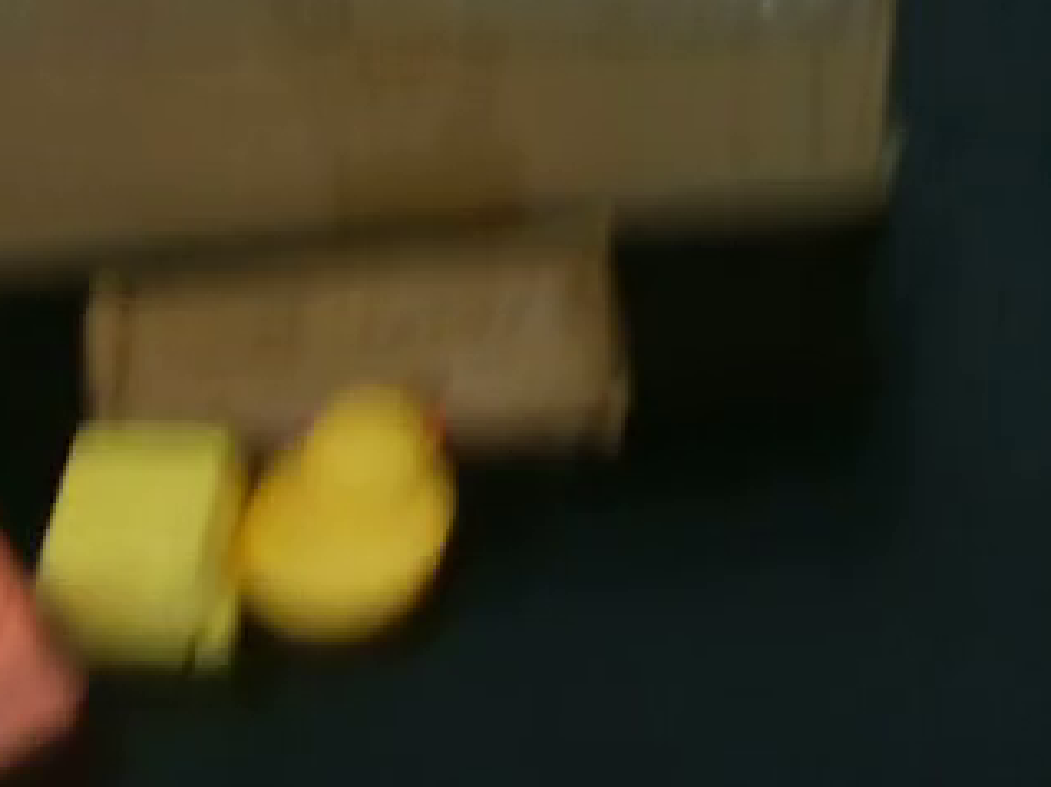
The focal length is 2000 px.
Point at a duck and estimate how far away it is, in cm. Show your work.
Location: (345, 527)
Endpoints: (347, 391), (347, 639)
Apparent size = 639 - 391 = 248 px
Physical size ≈ 5.8 cm
Distance = focal length * physical size / apparent size = 2000 * 5.8 / 248 = 46.8 cm
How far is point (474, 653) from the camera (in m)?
0.467
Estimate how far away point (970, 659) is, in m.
0.465
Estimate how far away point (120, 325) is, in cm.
51.9
